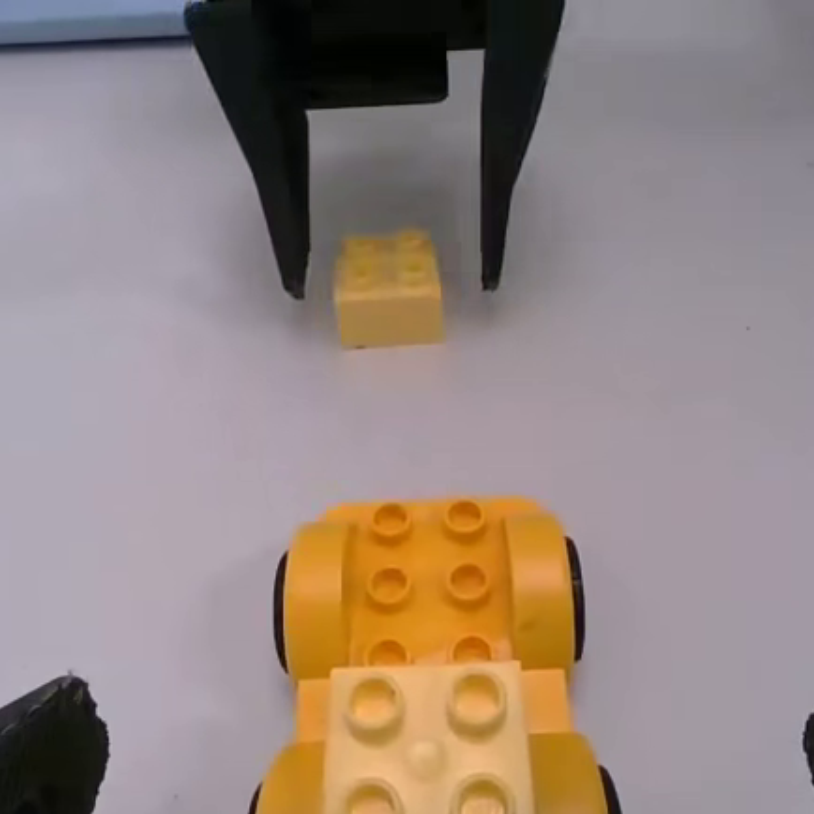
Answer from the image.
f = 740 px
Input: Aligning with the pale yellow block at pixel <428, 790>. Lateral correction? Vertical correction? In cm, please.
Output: 0.3 cm left; 2.0 cm down.
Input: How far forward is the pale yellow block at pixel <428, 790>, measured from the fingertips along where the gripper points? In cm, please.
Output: About 0.6 cm.
